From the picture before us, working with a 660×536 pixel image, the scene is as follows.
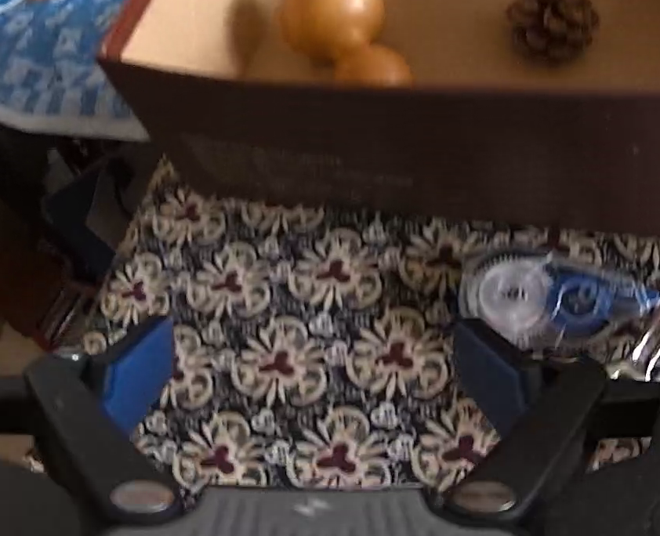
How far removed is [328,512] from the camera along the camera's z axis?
2.51 inches

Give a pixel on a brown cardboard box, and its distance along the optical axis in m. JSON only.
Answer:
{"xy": [518, 150], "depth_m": 0.194}

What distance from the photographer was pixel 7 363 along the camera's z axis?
1152 mm

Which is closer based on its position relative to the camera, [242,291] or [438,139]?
[438,139]

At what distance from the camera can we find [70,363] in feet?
0.317

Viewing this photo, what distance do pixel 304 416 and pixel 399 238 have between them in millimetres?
89

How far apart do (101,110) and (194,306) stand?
190 mm

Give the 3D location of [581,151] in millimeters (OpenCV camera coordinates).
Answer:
(88, -38, 187)

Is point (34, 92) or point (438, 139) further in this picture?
point (34, 92)

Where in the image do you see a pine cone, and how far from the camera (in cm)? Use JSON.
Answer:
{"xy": [553, 17], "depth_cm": 26.0}

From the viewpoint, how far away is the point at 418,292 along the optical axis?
0.817 ft

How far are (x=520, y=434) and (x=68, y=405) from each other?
0.066 metres

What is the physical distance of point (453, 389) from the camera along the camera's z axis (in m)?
0.227

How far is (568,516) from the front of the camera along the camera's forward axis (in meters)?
0.059

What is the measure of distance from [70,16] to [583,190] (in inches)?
17.20

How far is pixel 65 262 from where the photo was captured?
108.1 centimetres

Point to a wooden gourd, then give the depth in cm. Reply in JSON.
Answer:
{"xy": [338, 21], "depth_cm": 27.0}

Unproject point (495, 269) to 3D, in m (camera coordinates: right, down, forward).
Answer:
(0.068, 0.002, 0.235)

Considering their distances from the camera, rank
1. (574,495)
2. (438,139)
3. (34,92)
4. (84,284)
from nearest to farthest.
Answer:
(574,495), (438,139), (34,92), (84,284)

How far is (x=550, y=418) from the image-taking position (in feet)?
0.261
